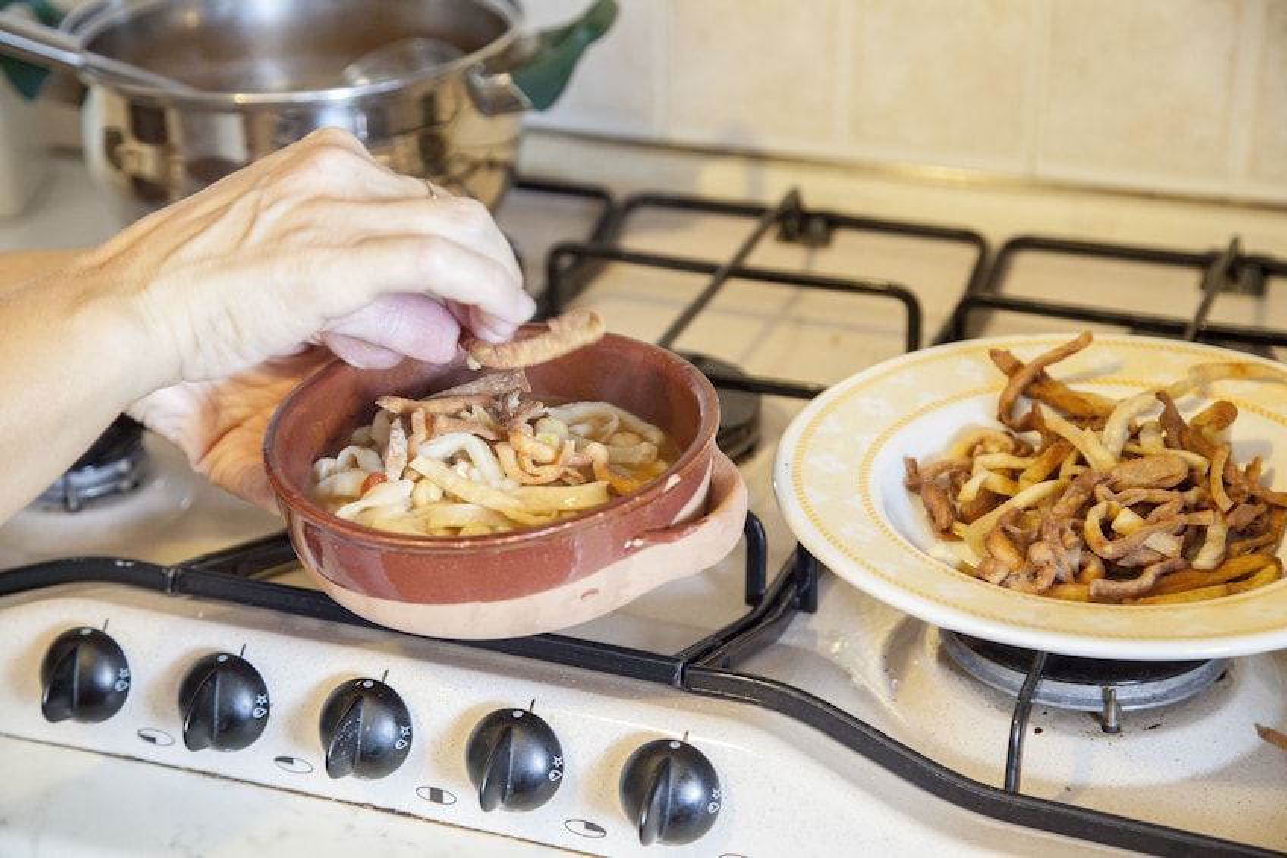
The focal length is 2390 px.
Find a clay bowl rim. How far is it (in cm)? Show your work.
Pixel: (506, 538)
Edges: (273, 492), (711, 442)
Size in pixels = √((711 − 273)² + (492 − 442)²) = 441 px
Actual size ≈ 14.7 cm
Depth = focal length × actual size / size in pixels = 2390 × 14.7 / 441 = 79.7 cm
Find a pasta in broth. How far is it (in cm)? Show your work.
Pixel: (486, 460)
Edges: (313, 476), (671, 442)
Size in pixels = √((671 − 313)² + (476 − 442)²) = 360 px
Actual size ≈ 13.0 cm
Depth = focal length × actual size / size in pixels = 2390 × 13.0 / 360 = 86.3 cm
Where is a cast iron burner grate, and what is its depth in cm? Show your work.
Pixel: (735, 266)
Edges: (547, 284), (981, 278)
Size in pixels = √((981 − 547)² + (284 − 278)²) = 434 px
Actual size ≈ 20.9 cm
Depth = focal length × actual size / size in pixels = 2390 × 20.9 / 434 = 115.1 cm
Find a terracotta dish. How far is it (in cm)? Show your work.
Pixel: (515, 558)
Edges: (287, 521), (742, 485)
Size in pixels = √((742 − 287)² + (521 − 485)²) = 456 px
Actual size ≈ 15.4 cm
Depth = focal length × actual size / size in pixels = 2390 × 15.4 / 456 = 80.7 cm
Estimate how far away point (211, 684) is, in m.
0.864
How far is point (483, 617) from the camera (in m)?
0.800
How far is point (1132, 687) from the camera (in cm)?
84.3
